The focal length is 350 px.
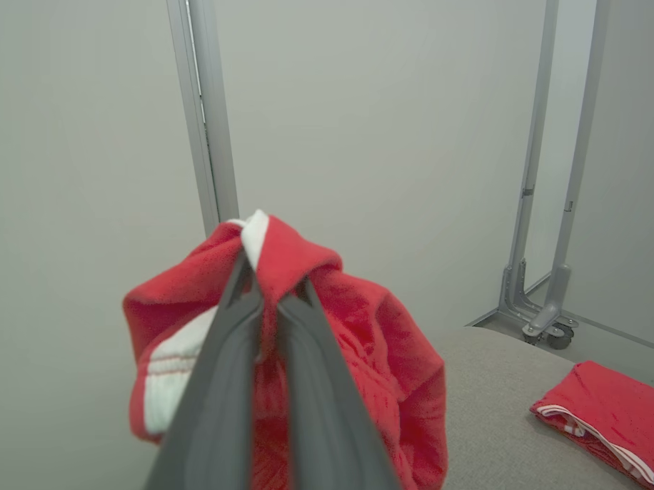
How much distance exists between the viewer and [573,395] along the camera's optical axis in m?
0.561

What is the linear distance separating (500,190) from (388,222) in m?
0.482

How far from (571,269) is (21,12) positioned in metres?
1.574

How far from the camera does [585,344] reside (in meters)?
1.249

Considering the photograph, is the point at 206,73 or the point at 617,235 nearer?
the point at 206,73

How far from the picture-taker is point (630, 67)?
39.96 inches

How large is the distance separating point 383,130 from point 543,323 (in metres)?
0.897

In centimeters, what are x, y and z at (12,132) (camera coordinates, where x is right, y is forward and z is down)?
(-40.6, 38.7, -14.6)

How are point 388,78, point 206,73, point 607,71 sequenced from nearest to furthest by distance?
1. point 206,73
2. point 388,78
3. point 607,71

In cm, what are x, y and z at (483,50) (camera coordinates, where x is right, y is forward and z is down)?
(39.6, 92.2, -49.6)

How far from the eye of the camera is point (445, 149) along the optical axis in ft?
3.067

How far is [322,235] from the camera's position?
76.2cm

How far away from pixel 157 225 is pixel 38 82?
0.253 m

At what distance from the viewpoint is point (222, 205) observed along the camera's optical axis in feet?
1.979

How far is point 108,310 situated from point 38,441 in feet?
0.794

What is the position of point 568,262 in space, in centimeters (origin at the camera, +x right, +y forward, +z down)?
(81.9, 130.3, 6.0)

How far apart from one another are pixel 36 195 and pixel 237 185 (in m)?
0.304

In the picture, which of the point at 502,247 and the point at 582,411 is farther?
the point at 502,247

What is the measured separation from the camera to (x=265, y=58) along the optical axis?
0.576m

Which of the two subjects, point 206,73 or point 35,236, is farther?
point 206,73

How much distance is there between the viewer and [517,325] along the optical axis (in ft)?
4.323

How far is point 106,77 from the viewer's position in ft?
1.442

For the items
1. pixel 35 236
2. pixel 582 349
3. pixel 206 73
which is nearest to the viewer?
pixel 35 236
